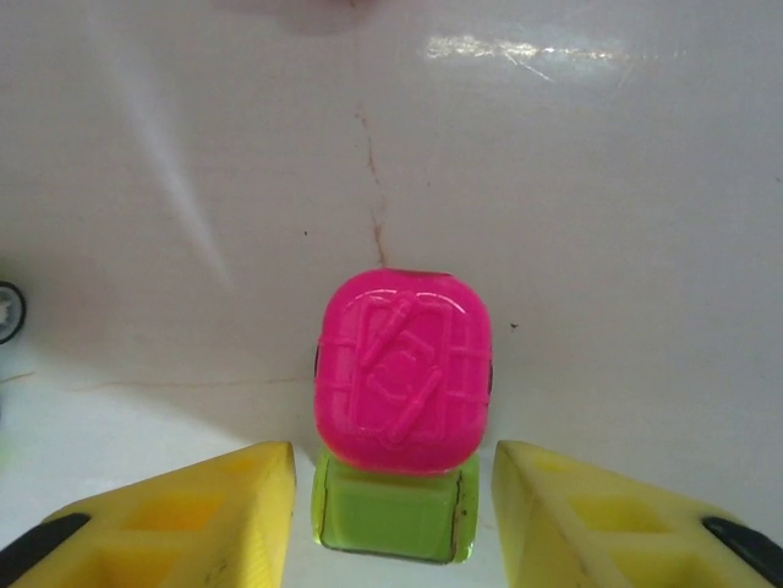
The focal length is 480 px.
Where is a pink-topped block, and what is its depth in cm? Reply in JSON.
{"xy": [404, 370], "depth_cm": 6.9}
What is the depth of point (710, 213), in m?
0.098
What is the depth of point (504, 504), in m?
0.087
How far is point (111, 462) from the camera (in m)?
0.099
